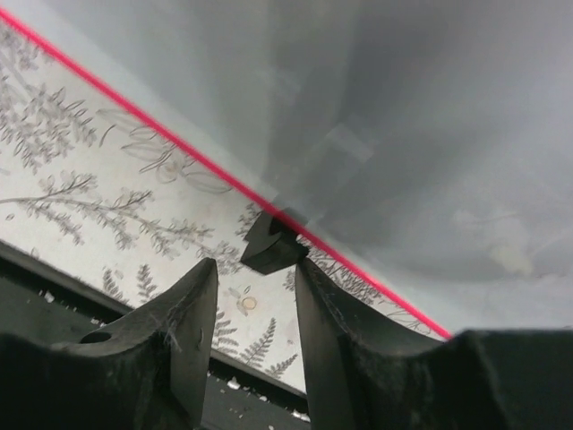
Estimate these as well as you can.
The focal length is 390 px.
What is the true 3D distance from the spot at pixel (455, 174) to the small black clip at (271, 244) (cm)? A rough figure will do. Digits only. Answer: 8
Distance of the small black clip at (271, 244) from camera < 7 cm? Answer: no
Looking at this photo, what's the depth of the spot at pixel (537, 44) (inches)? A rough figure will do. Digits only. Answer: 6
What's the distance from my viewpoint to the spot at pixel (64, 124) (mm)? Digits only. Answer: 158
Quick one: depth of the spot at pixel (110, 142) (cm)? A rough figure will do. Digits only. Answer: 16
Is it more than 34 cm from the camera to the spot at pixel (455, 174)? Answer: no
